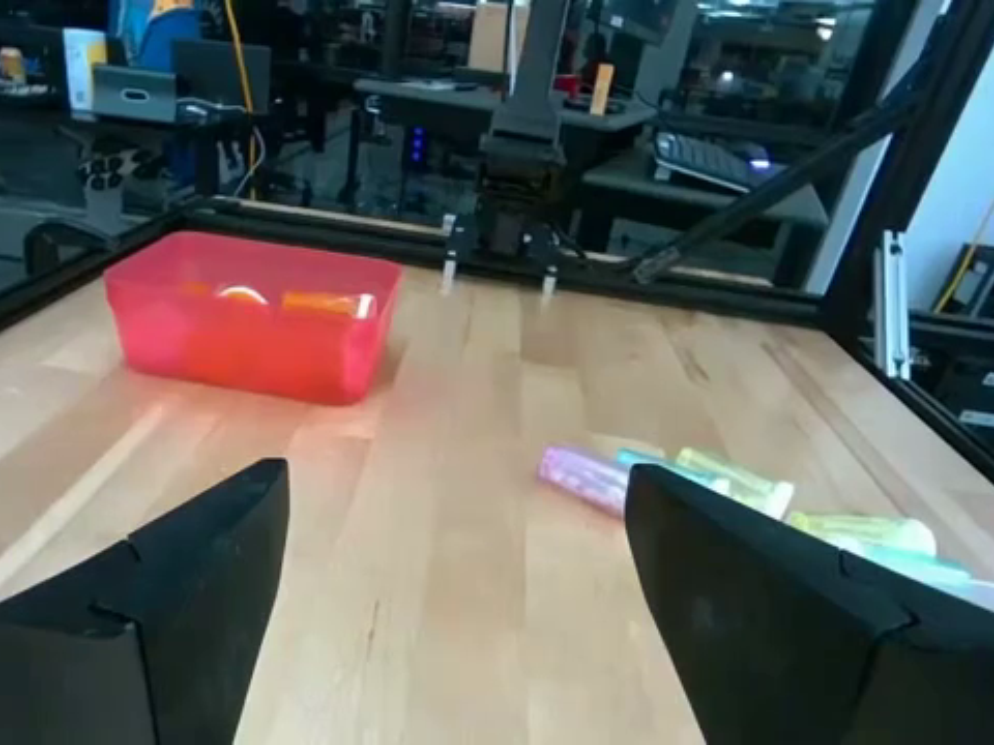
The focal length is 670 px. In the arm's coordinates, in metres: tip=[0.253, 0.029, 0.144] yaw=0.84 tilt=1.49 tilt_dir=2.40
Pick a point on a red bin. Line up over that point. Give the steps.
Red bin: at (257, 317)
Going straight down, the gripper lands: below the image
Error right in the image ≈ -0.088 m
Error up in the image ≈ 0.300 m
Image right, in the arm's axes = (cos(yaw), sin(yaw)) = (cos(0.84), sin(0.84)) = (0.667, 0.745)
Image up, in the arm's axes = (-sin(yaw), cos(yaw)) = (-0.745, 0.667)
Move = error right × image right + error up × image up = -0.088 × (0.667, 0.745) + 0.300 × (-0.745, 0.667) = (-0.282, 0.135) m
Target = tip + move = (0.253, 0.029) + (-0.282, 0.135) = (-0.029, 0.164) m
Length of the move = √((-0.282)² + 0.135²) = 0.313 m
Lined up to begin with (within 0.02 m)? 0.313 ≥ 0.02, so no
